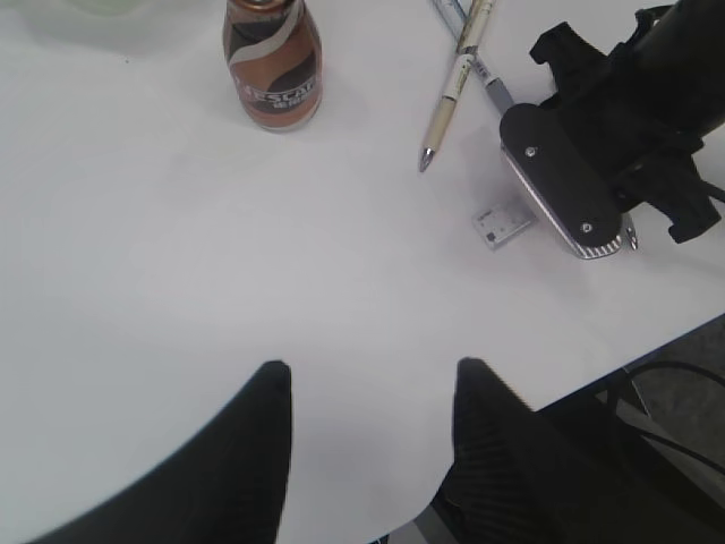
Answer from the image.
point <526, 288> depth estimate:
39.8 centimeters
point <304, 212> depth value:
39.4 centimeters
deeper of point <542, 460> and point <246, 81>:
point <246, 81>
